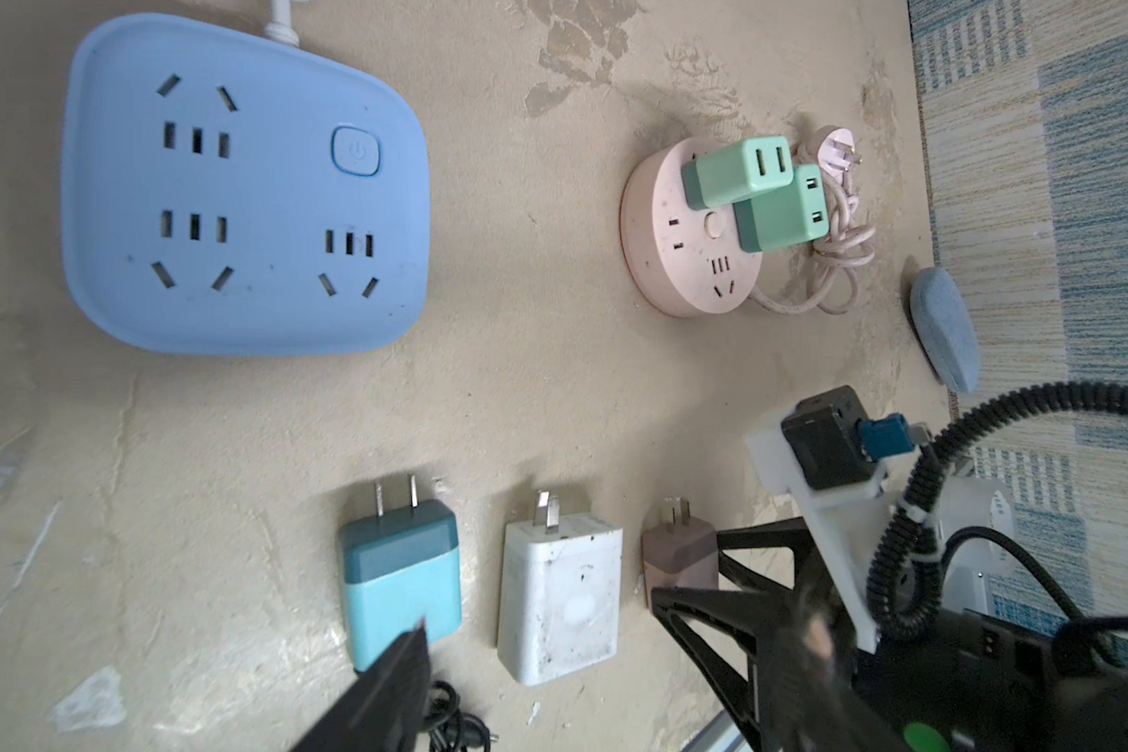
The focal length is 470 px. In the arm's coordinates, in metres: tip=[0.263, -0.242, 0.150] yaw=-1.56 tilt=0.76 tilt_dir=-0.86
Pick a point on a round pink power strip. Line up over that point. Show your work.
Round pink power strip: at (694, 273)
Where the gripper would land: (424, 453)
Gap right in the image: about 0.146 m
Gap up in the image: about 0.080 m
Image right, in the arm's axes = (cos(yaw), sin(yaw)) = (cos(-1.56), sin(-1.56)) = (0.011, -1.000)
Image up, in the arm's axes = (-sin(yaw), cos(yaw)) = (1.000, 0.011)
Move = gap right * image right + gap up * image up = 0.146 * (0.011, -1.000) + 0.080 * (1.000, 0.011) = (0.082, -0.145) m
Goal = tip + move = (0.263, -0.242) + (0.082, -0.145) = (0.345, -0.387) m
Distance to move = sqrt(0.082^2 + (-0.145)^2) = 0.167 m
Lined up to begin with (within 0.02 m)? 0.167 >= 0.02, so no
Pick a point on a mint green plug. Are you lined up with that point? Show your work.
Mint green plug: at (746, 169)
Where the gripper would land: (424, 453)
Gap right in the image: about 0.150 m
Gap up in the image: about 0.129 m
Image right, in the arm's axes = (cos(yaw), sin(yaw)) = (cos(-1.56), sin(-1.56)) = (0.011, -1.000)
Image up, in the arm's axes = (-sin(yaw), cos(yaw)) = (1.000, 0.011)
Move = gap right * image right + gap up * image up = 0.150 * (0.011, -1.000) + 0.129 * (1.000, 0.011) = (0.131, -0.149) m
Goal = tip + move = (0.263, -0.242) + (0.131, -0.149) = (0.394, -0.391) m
Distance to move = sqrt(0.131^2 + (-0.149)^2) = 0.198 m
Lined up (within 0.02 m)? 0.198 >= 0.02, so no
